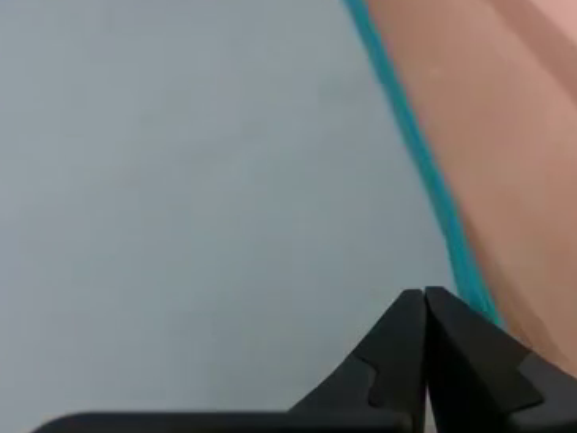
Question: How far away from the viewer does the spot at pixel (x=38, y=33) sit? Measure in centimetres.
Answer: 20 cm from the camera.

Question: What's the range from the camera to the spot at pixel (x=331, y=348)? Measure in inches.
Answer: The camera is 5 in from the spot at pixel (x=331, y=348).

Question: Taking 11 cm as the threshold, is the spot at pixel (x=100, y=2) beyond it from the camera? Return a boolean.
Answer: true

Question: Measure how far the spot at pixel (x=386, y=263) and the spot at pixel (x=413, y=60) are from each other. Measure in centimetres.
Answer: Approximately 6 cm.

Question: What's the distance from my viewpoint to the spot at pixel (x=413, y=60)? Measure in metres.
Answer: Looks like 0.15 m.

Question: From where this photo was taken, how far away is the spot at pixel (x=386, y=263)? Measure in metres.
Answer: The spot at pixel (x=386, y=263) sits about 0.13 m away.

